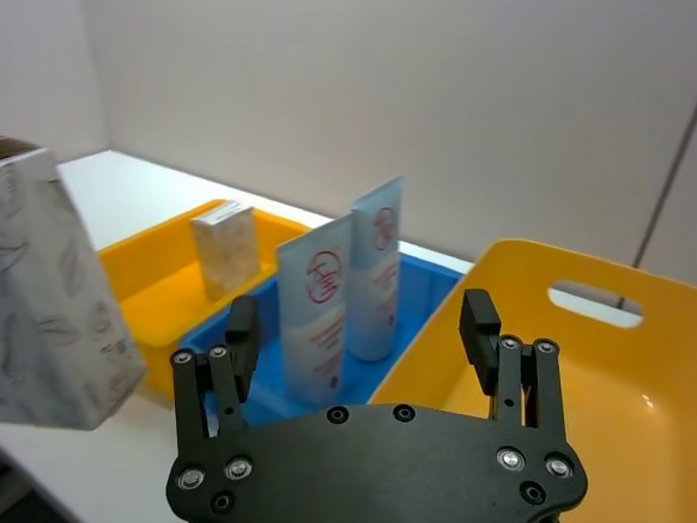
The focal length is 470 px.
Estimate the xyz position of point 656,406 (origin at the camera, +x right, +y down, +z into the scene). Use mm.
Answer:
(280, 132, 428)

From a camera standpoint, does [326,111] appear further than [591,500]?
Yes

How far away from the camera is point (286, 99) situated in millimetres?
673

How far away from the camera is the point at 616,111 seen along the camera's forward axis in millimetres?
459

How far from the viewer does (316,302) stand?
0.336 metres

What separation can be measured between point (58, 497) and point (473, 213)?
51.8cm

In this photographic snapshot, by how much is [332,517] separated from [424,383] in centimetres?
27.7

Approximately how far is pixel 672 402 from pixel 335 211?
19.26 inches

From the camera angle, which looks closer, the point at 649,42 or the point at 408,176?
the point at 649,42

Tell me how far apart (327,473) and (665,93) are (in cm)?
48.4

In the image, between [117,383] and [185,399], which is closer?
[185,399]

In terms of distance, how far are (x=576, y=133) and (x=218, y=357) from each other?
46.8 cm

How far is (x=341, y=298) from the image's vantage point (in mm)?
361

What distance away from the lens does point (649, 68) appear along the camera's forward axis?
1.396 feet

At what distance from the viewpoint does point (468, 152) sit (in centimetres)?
56.7

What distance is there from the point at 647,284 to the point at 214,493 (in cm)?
41.9

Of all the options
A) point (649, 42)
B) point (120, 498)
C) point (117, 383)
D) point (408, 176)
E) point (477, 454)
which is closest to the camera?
point (477, 454)

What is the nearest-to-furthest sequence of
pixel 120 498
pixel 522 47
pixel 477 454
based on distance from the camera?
pixel 477 454 → pixel 120 498 → pixel 522 47

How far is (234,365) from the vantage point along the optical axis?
6.10 inches

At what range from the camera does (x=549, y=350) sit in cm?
15.3

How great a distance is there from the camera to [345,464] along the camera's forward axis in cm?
10.7

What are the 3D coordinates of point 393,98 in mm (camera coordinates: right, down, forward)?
(56, -202, 580)

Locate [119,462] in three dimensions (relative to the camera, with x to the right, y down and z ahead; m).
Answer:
(-0.182, 0.160, 0.371)
